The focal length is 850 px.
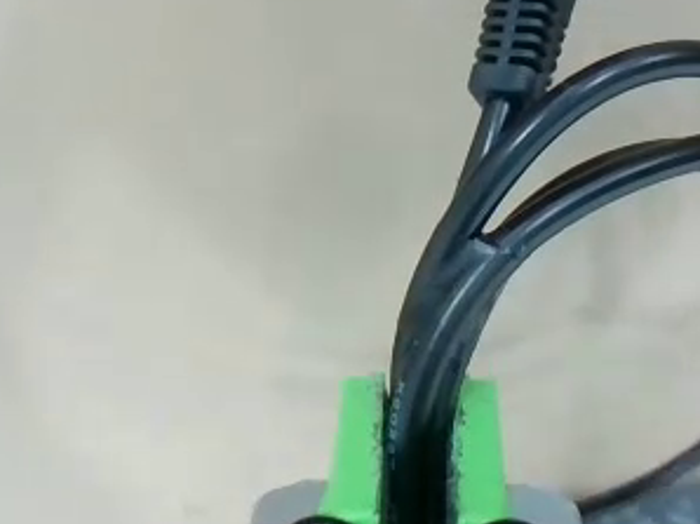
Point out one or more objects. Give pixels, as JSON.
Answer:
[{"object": "black power cable", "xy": [529, 31]}]

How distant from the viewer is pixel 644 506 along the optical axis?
0.333 meters

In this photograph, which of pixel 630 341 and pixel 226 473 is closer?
pixel 630 341

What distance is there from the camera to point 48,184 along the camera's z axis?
0.302m

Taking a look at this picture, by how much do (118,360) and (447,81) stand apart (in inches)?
6.81

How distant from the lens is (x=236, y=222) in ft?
0.977

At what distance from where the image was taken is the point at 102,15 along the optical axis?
268 millimetres

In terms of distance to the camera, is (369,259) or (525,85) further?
(369,259)

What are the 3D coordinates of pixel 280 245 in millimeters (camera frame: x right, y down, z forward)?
(-25, -6, 300)

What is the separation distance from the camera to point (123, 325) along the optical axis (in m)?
0.326

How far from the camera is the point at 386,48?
26.0 centimetres

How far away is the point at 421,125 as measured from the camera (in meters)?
0.271

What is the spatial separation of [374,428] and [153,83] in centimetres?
18.0

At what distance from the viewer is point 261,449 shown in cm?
34.7

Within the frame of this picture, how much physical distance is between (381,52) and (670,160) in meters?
0.140

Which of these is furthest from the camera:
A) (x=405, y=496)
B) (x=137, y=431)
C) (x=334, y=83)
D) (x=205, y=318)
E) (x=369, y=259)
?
(x=137, y=431)

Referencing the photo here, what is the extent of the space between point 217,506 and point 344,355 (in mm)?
105

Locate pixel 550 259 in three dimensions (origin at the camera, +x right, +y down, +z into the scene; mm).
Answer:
(69, -1, 288)
